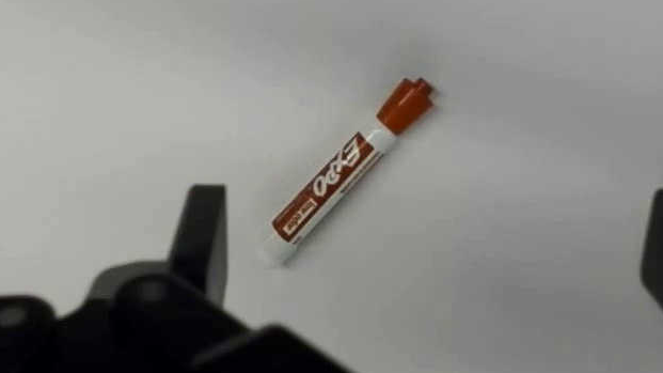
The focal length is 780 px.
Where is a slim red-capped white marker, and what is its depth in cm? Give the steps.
Pixel: (406, 105)
Endpoints: (262, 258), (426, 82)
Apparent size = √((426 - 262)² + (258 - 82)²) = 241 px
Actual size ≈ 12.1 cm
Distance from the camera = focal length · actual size / apparent size = 780 · 12.1 / 241 = 39.2 cm
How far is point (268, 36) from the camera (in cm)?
38.9
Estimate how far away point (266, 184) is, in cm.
40.3
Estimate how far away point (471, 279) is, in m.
0.403
